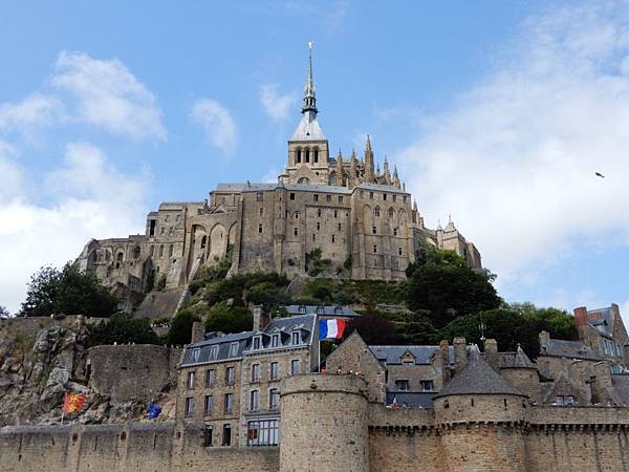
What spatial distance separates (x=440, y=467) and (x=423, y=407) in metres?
3.29

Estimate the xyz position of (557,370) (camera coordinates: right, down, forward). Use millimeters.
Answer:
(16876, 9368, 51188)

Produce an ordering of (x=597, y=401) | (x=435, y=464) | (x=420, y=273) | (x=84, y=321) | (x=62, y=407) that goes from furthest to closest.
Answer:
(x=420, y=273), (x=84, y=321), (x=62, y=407), (x=597, y=401), (x=435, y=464)

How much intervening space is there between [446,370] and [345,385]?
10.2 meters

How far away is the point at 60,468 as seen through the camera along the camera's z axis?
127ft

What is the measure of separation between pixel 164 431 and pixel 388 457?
11.4 meters

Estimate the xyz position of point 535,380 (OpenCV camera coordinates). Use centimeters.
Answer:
(1203, 786, 4012)

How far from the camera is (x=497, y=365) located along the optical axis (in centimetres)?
3991

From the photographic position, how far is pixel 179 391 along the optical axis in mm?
44188

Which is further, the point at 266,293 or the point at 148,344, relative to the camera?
the point at 266,293

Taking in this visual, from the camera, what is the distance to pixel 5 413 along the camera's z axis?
165ft

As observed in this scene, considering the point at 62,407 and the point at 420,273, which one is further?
the point at 420,273

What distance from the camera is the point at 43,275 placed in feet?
235

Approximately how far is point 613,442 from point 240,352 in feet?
66.4

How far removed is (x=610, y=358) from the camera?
62.7m

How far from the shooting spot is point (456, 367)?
3747cm

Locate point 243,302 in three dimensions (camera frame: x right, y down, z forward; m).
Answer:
(-7.23, 6.80, 75.19)

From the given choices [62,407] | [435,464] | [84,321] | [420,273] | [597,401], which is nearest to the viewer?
[435,464]

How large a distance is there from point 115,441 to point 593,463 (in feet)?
75.9

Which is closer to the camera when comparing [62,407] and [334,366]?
[334,366]

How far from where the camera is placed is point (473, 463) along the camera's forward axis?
31.0 metres

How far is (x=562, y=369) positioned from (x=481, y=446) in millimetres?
21830

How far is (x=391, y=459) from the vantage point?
32.6m
